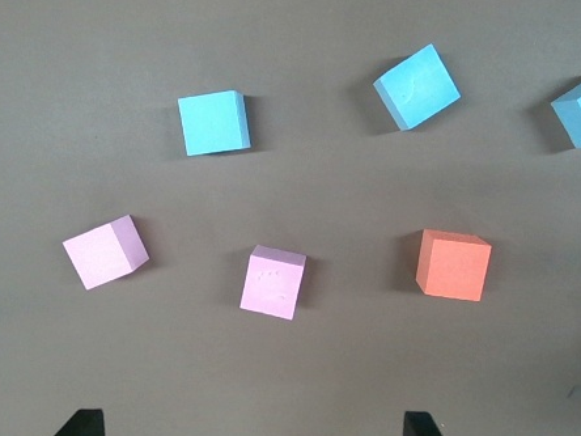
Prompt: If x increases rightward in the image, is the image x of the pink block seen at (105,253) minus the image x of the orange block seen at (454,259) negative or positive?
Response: Negative.

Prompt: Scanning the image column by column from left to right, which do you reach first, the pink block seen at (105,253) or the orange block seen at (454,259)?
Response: The pink block.

